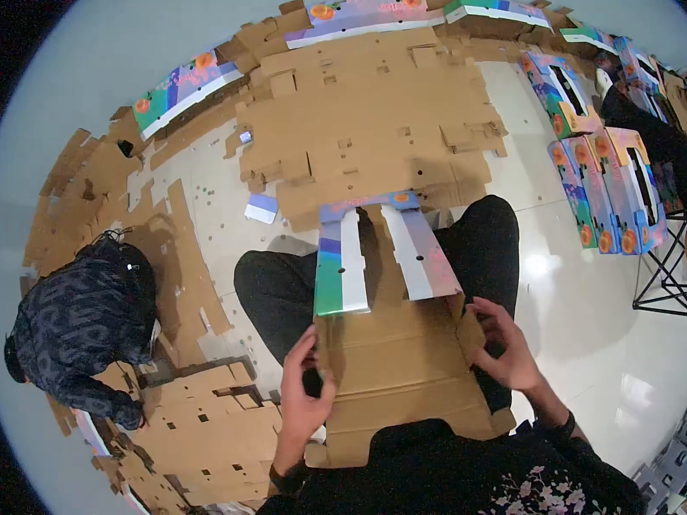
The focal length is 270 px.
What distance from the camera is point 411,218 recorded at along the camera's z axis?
58.5 centimetres

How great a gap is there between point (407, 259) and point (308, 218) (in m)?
0.40

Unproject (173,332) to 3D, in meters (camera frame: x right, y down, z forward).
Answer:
(-0.684, 0.280, 0.857)

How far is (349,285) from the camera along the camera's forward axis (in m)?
0.44

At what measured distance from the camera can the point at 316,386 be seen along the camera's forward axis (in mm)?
349

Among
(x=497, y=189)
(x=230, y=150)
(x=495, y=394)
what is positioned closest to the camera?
(x=495, y=394)

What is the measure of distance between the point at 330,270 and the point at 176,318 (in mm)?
761

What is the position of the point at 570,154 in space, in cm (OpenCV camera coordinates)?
(75.1, -37.1, 59.4)

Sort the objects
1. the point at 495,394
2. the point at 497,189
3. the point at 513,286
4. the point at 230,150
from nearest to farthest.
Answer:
the point at 495,394 < the point at 513,286 < the point at 497,189 < the point at 230,150

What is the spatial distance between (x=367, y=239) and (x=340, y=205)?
114mm

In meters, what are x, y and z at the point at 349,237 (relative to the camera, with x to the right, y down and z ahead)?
(0.011, -0.042, 0.555)

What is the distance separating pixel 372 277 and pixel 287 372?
308 millimetres

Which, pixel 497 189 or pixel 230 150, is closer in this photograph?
pixel 497 189

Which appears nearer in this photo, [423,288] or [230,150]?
[423,288]

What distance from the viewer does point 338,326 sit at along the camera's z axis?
489 mm

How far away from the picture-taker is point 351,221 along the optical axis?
0.61 m

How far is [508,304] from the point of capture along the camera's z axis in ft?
1.54

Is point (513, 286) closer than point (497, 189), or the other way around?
point (513, 286)

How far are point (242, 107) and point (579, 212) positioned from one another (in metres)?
1.23

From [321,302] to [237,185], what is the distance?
0.60m

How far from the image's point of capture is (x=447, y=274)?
1.380 feet

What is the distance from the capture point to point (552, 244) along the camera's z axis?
69.0 centimetres

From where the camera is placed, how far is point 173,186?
34.10 inches
